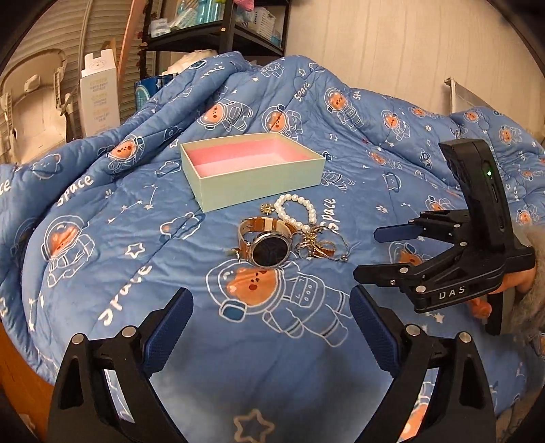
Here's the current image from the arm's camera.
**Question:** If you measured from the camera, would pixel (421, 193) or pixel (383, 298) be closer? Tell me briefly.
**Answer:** Pixel (383, 298).

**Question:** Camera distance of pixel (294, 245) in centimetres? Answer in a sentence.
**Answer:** I'd estimate 22.1 cm.

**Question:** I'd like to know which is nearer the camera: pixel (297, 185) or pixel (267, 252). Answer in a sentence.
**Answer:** It looks like pixel (267, 252) is nearer.

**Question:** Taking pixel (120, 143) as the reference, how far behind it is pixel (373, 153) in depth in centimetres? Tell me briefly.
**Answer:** 22.2 cm behind.

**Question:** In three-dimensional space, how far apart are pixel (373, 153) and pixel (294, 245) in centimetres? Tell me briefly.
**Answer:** Around 44.7 cm, point to point.

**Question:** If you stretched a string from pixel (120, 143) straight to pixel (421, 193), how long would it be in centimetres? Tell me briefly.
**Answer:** roughly 60.7 cm

